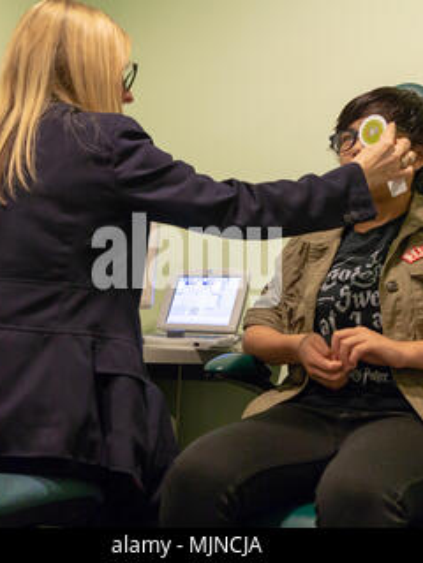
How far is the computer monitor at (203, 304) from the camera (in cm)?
232.2
